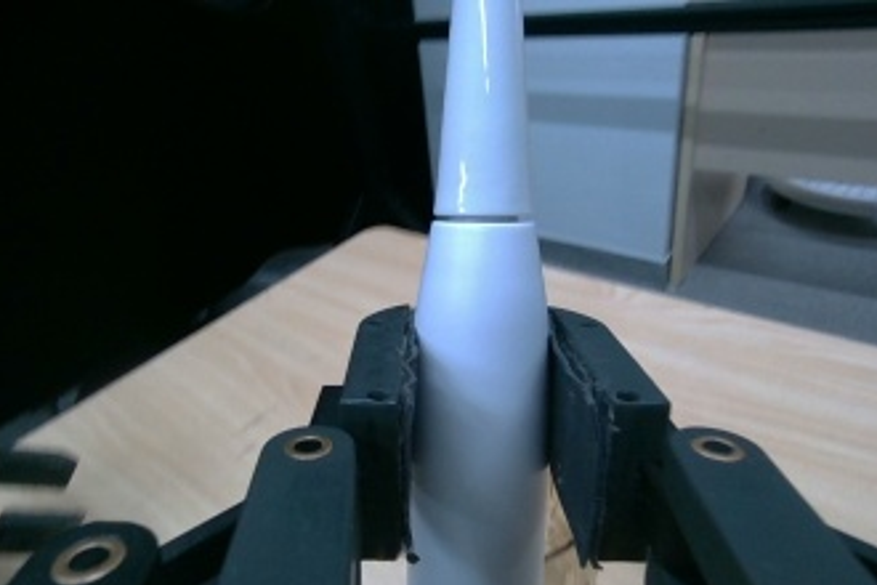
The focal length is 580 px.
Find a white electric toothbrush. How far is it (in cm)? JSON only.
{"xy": [479, 304], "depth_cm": 9.1}
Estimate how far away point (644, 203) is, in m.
1.452
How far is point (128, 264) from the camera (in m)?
1.255
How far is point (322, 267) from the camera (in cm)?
60.0
